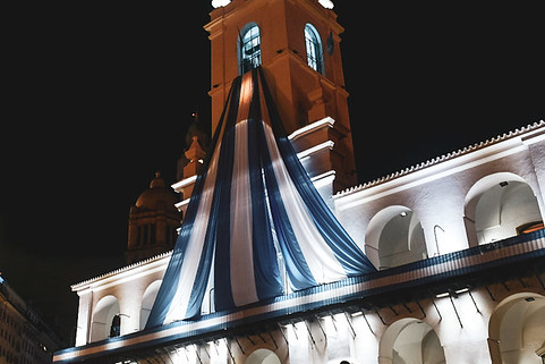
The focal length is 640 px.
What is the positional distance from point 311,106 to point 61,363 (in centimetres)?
1827

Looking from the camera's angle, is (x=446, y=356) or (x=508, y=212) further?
(x=508, y=212)

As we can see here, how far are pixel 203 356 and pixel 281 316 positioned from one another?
5023 millimetres

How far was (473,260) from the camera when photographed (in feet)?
71.5

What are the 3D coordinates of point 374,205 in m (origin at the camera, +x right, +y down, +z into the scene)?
(4.22, 0.98, 26.66)

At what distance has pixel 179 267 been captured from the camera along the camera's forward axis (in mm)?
28437

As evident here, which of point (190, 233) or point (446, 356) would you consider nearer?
point (446, 356)

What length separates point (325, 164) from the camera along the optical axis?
29.3m

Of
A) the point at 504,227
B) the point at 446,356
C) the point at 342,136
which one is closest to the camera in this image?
the point at 446,356

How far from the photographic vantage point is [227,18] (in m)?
38.0

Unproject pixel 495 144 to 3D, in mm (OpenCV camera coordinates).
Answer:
(8212, -1391, 23797)

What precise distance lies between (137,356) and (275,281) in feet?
27.9

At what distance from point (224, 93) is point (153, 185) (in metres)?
24.4

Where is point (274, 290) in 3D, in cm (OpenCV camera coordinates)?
(7, 429, 2530)

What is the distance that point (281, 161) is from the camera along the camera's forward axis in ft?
92.2

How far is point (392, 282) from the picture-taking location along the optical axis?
22862 mm

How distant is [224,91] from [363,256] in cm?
1566

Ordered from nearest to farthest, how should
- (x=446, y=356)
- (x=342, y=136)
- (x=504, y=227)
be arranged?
(x=446, y=356), (x=504, y=227), (x=342, y=136)

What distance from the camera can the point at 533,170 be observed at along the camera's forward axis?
23.1 meters

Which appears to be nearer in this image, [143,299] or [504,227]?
[504,227]

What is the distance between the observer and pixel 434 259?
888 inches

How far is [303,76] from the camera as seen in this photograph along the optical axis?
34.2 m

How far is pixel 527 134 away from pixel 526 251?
15.4 ft
